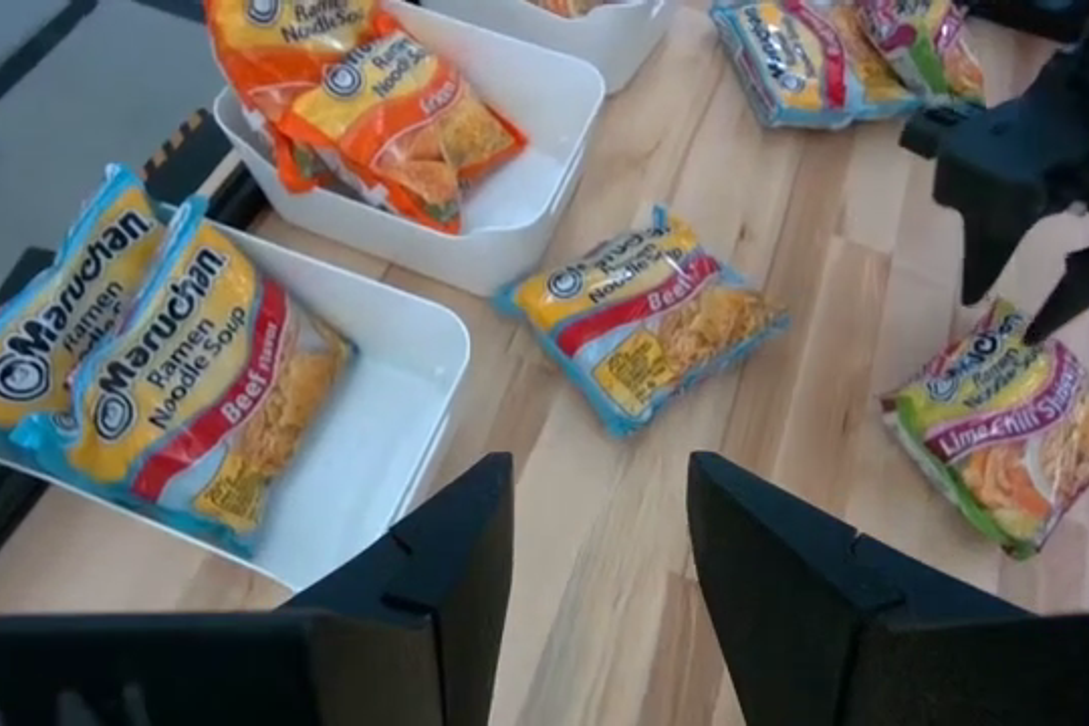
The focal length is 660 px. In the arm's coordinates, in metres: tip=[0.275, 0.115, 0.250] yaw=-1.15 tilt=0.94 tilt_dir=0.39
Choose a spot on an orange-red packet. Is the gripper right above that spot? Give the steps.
Orange-red packet: at (398, 122)
Spot straight below the gripper: (539, 696)
Gap right in the picture ≈ -0.085 m
Gap up in the picture ≈ 0.276 m
Picture right, in the arm's axes = (cos(yaw), sin(yaw)) = (cos(-1.15), sin(-1.15)) = (0.408, -0.913)
Picture up, in the arm's axes = (-sin(yaw), cos(yaw)) = (0.913, 0.408)
Move = gap right * picture right + gap up * picture up = -0.085 * (0.408, -0.913) + 0.276 * (0.913, 0.408) = (0.217, 0.190) m
Goal = tip + move = (0.275, 0.115) + (0.217, 0.190) = (0.492, 0.305) m
Length of the move = sqrt(0.217^2 + 0.190^2) = 0.288 m
Lined up (within 0.02 m)? 0.288 >= 0.02, so no
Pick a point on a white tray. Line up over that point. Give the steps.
White tray: at (541, 83)
Spot straight below the gripper: (539, 696)
Gap right in the picture ≈ -0.004 m
Gap up in the picture ≈ 0.338 m
Picture right, in the arm's axes = (cos(yaw), sin(yaw)) = (cos(-1.15), sin(-1.15)) = (0.408, -0.913)
Picture up, in the arm's axes = (-sin(yaw), cos(yaw)) = (0.913, 0.408)
Move = gap right * picture right + gap up * picture up = -0.004 * (0.408, -0.913) + 0.338 * (0.913, 0.408) = (0.307, 0.142) m
Goal = tip + move = (0.275, 0.115) + (0.307, 0.142) = (0.582, 0.257) m
Length of the move = sqrt(0.307^2 + 0.142^2) = 0.338 m
Lined up before the move (within 0.02 m)? 0.338 >= 0.02, so no
